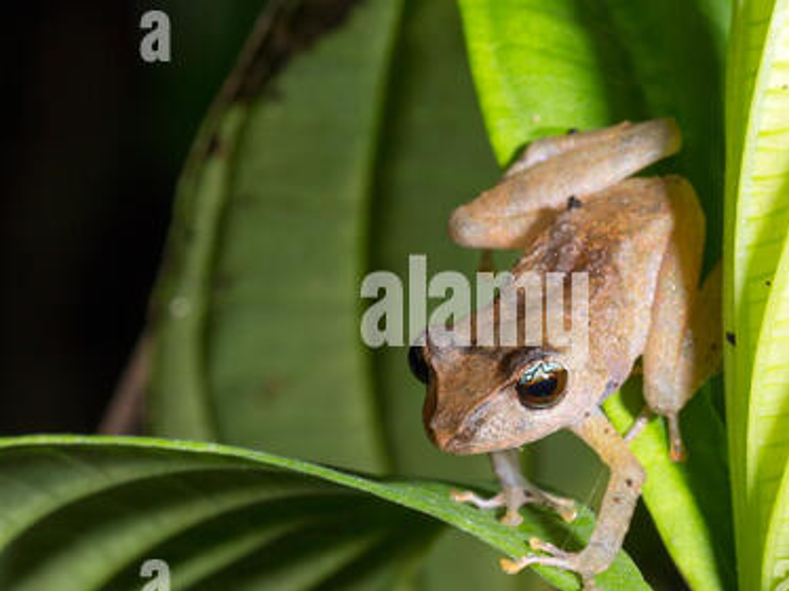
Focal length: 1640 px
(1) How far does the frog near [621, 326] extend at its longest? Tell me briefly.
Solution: Approximately 0.027 m.
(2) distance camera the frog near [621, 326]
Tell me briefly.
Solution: About 0.099 m.
